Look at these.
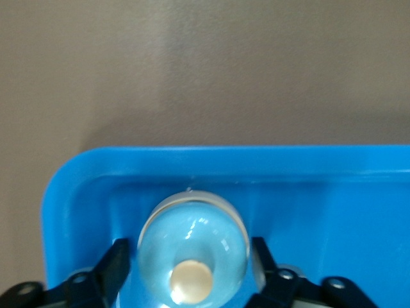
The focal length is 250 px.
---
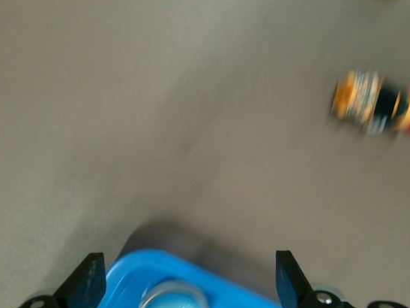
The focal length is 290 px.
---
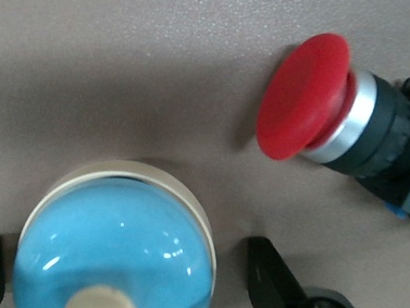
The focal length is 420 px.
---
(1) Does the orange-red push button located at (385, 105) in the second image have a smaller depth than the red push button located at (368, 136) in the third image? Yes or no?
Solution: no
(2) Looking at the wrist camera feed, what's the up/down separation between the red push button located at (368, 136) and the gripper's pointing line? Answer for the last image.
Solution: up 5.5 cm
